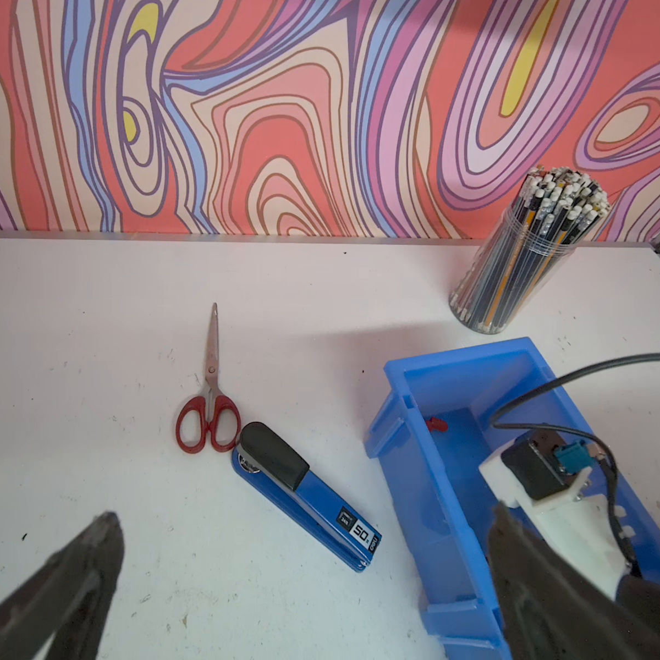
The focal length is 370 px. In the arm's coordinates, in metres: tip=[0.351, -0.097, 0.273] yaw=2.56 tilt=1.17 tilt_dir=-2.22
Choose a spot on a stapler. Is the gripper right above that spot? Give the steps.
Stapler: at (306, 498)
Where the gripper would land: (246, 614)
Gap right in the picture ≈ 0.040 m
Gap up in the picture ≈ 0.070 m
Picture right, in the arm's axes = (cos(yaw), sin(yaw)) = (cos(2.56), sin(2.56)) = (-0.836, 0.549)
Picture up, in the arm's axes = (-sin(yaw), cos(yaw)) = (-0.549, -0.836)
Move = gap right × picture right + gap up × picture up = 0.040 × (-0.836, 0.549) + 0.070 × (-0.549, -0.836) = (-0.072, -0.037) m
New position = tip + move = (0.351, -0.097) + (-0.072, -0.037) = (0.279, -0.134) m
Distance to move = √((-0.072)² + (-0.037)²) = 0.081 m
Lined up (within 0.02 m)? 0.081 ≥ 0.02, so no
